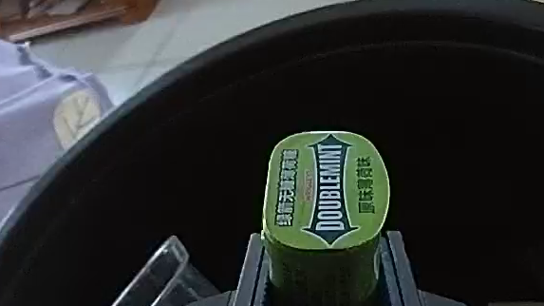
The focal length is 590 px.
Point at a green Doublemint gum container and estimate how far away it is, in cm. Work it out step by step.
Location: (326, 181)
Edge pixels: (269, 279), (375, 291)
Span in the image = √((375 − 269)² + (291 − 279)²) = 107 px
Physical span ≈ 1.9 cm
Distance from the camera = focal length × physical span ÷ span in the image = 590 × 1.9 ÷ 107 = 10.5 cm
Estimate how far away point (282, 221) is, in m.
0.10
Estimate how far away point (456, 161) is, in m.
0.23
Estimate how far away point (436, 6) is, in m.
0.21
